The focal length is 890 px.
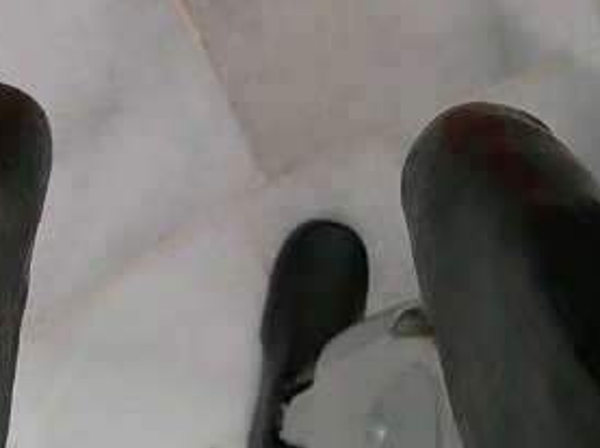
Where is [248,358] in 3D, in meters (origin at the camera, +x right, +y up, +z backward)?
(-0.040, -0.099, -0.670)

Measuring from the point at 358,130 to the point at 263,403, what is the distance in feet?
0.694

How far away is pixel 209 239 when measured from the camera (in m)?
0.658

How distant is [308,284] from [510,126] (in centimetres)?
54.8

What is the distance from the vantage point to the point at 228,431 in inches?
26.44

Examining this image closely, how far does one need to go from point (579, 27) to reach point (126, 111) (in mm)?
350

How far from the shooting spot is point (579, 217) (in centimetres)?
8.1

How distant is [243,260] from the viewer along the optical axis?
66.3 centimetres

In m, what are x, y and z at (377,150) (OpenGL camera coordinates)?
(0.057, 0.056, -0.674)

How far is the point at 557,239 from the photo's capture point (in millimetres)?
79

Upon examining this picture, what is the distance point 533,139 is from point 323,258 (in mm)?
556

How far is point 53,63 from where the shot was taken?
63.1cm

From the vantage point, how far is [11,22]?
2.047 ft

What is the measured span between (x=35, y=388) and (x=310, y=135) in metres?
0.277

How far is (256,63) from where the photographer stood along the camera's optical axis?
0.655 m

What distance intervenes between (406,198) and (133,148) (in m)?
0.553

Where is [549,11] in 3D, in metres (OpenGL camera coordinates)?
(0.188, 0.163, -0.689)

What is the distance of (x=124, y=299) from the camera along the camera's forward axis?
0.651 metres
